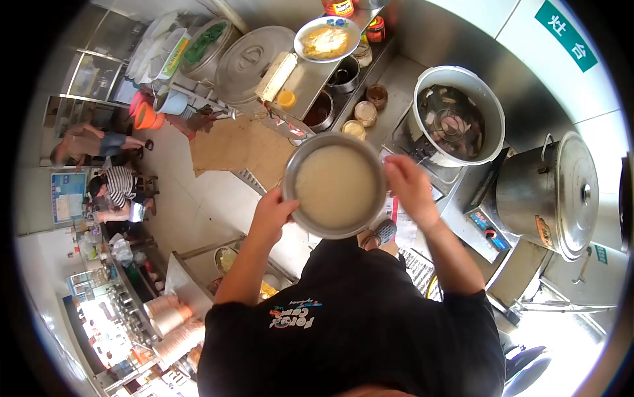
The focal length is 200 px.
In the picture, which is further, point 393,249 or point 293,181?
point 393,249

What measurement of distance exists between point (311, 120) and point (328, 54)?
28.6cm

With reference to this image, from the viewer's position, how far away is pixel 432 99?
496mm

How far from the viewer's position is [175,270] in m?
0.888

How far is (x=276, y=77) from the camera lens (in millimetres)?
400

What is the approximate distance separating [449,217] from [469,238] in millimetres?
147

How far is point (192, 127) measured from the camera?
162.8 cm

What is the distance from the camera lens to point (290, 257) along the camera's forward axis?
1.484m

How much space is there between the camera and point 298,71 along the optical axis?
0.437 metres

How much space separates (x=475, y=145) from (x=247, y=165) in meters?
1.495

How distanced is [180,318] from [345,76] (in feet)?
4.631

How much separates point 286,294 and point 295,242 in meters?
1.183

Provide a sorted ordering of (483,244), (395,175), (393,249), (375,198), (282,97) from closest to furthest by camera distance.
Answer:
(395,175) < (375,198) < (282,97) < (483,244) < (393,249)

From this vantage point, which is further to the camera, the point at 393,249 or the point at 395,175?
the point at 393,249

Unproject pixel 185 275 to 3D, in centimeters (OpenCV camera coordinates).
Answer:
(-74.3, 38.6, 86.2)

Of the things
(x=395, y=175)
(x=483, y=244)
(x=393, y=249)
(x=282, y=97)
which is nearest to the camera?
(x=395, y=175)

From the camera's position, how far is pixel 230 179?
1.565 meters

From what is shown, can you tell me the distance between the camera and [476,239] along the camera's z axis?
2.434ft

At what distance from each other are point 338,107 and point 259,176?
1.012 meters

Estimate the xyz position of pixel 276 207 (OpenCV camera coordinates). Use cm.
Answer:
(-8.8, 0.7, 37.9)

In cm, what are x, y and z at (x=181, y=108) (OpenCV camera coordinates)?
(-155.3, -104.7, 165.3)

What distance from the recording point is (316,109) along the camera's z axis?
65.4 cm
